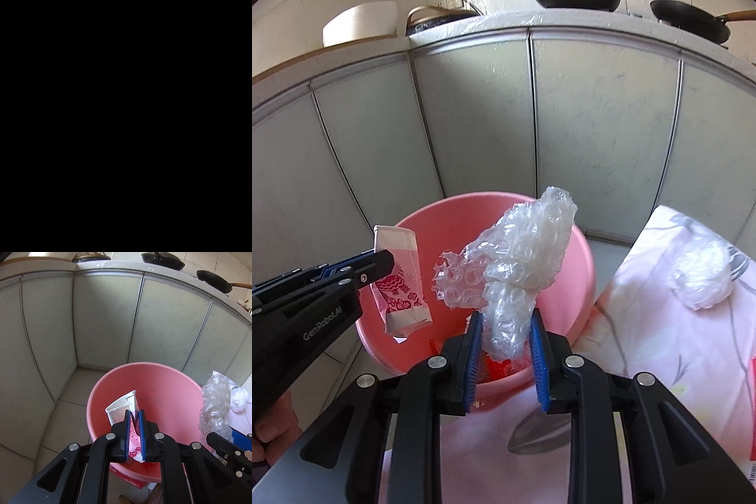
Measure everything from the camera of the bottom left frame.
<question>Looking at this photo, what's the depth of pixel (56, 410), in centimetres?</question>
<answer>61.8 cm</answer>
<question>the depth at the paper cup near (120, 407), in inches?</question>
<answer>5.1 in</answer>
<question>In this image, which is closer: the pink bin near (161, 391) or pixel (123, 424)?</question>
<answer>pixel (123, 424)</answer>
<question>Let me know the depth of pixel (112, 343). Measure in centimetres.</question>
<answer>71.8 cm</answer>
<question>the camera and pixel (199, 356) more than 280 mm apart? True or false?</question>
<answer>true</answer>
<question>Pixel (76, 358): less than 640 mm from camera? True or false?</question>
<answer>false</answer>
